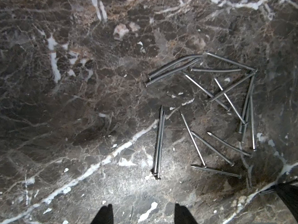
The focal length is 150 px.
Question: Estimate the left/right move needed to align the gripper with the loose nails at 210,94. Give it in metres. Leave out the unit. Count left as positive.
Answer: -0.079

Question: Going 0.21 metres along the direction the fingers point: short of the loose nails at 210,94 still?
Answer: no

